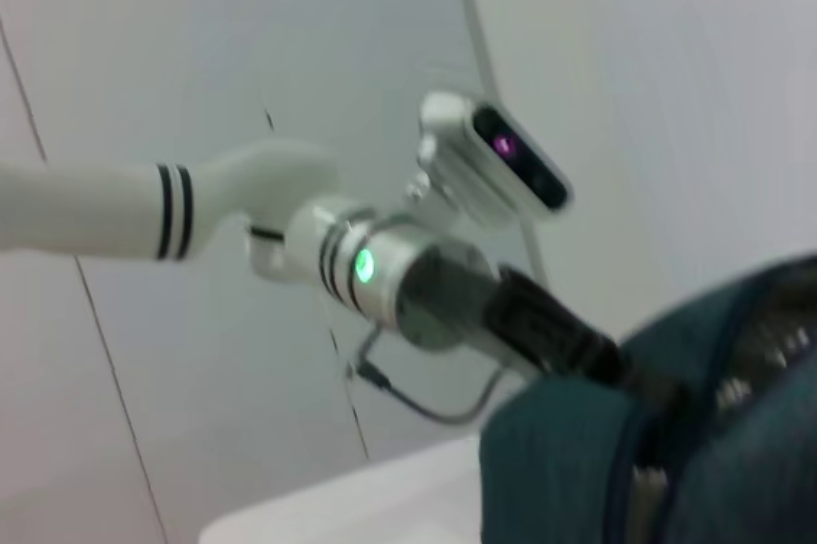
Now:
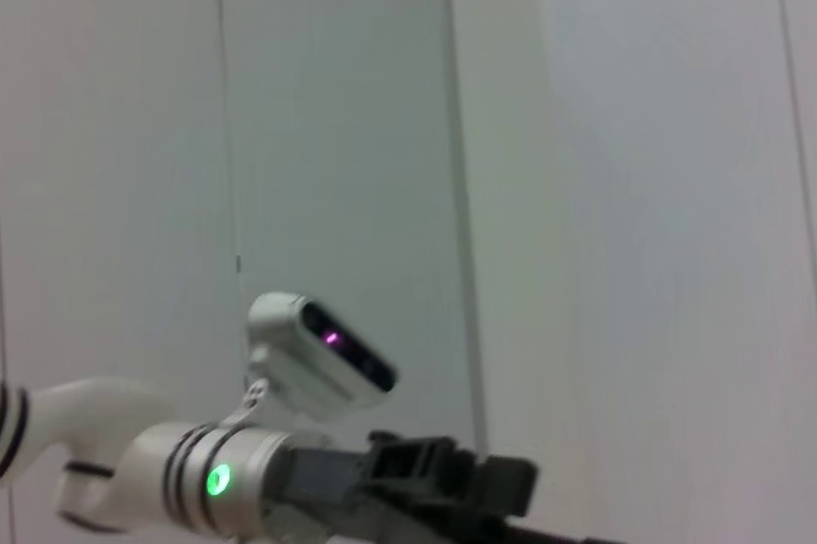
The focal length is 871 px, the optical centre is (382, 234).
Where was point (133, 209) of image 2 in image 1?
[162, 69]
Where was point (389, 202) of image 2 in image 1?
[405, 15]
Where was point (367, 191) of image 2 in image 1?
[382, 7]
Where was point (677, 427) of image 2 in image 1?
[722, 147]
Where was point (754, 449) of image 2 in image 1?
[795, 144]
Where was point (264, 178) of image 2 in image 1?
[280, 14]
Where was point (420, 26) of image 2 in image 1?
out of view
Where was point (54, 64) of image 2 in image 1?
out of view
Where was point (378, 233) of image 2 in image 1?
[401, 47]
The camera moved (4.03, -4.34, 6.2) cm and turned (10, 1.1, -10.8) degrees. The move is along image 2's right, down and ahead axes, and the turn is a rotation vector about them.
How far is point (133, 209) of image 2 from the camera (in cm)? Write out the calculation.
In image 1: (162, 69)
Lens distortion: small
Corrected for the turn = (162, 69) rotated by (-10, -1.1, 10.8) degrees = (169, 183)
Parallax in x = 169 - 133 = 36 px
Pixels from centre = 169 - 382 = -213 px
Depth = (focal length × move right - pixels from centre × move ahead) / parallax = (871 × 4.03 - (-213) × 6.2) / 36 = (3510.13 - (-1320.6)) / 36 = 4830.73 / 36 = 134.2 cm
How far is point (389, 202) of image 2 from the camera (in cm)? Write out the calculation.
In image 1: (405, 15)
Lens distortion: small
Corrected for the turn = (405, 15) rotated by (-10, -1.1, 10.8) degrees = (413, 177)
Parallax in y = 177 - 202 = -25 px
Pixels from centre = 177 - 234 = -57 px
Depth = (focal length × move down - pixels from centre × move ahead) / parallax = (871 × (-4.34) - (-57) × 6.2) / (-25) = (-3780.14 - (-353.4)) / (-25) = -3426.74 / (-25) = 137.1 cm
